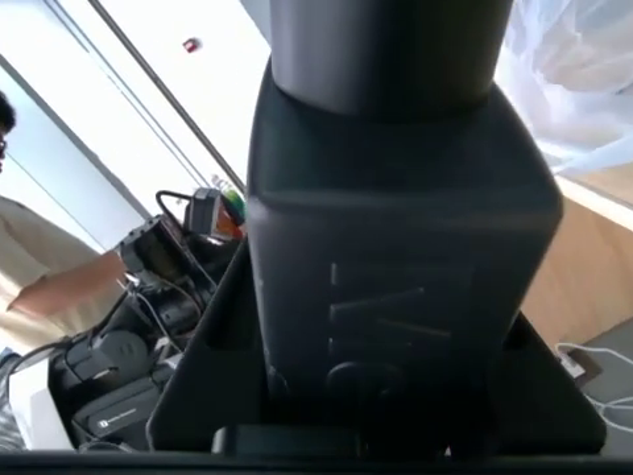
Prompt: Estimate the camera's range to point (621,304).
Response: ~118.5 cm

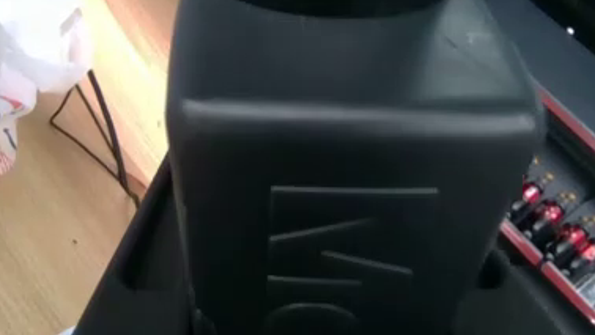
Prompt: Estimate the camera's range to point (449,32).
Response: ~5.7 cm

